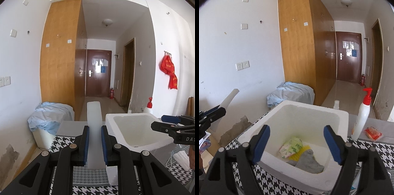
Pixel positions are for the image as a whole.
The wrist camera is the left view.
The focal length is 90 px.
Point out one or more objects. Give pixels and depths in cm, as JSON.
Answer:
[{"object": "long white foam slab", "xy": [94, 120], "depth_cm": 12.9}, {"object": "table", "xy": [62, 144], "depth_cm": 34.1}]

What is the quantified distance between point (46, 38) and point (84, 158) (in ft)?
5.40

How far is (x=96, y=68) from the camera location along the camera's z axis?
12.169 ft

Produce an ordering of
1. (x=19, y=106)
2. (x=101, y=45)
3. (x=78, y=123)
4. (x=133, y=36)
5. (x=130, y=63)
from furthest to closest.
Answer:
1. (x=101, y=45)
2. (x=130, y=63)
3. (x=133, y=36)
4. (x=19, y=106)
5. (x=78, y=123)

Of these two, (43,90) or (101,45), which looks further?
(101,45)

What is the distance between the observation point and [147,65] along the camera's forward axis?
4.779ft

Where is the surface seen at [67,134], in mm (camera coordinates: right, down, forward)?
(-145, 181, 411)

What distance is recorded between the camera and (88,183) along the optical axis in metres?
0.18

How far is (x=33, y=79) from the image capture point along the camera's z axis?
107.4 centimetres

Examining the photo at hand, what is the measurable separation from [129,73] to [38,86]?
8.041 ft

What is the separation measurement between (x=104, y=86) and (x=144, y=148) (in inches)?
150.70

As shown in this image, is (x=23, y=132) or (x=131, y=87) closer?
(x=23, y=132)

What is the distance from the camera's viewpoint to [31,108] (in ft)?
3.39

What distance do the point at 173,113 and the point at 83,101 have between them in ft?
8.38

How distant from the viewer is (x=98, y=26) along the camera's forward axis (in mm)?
2189

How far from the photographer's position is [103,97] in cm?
402.0

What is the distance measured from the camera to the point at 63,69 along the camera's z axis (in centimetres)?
126.2

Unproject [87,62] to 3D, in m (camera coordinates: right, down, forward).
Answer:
(-0.396, -1.466, 3.619)
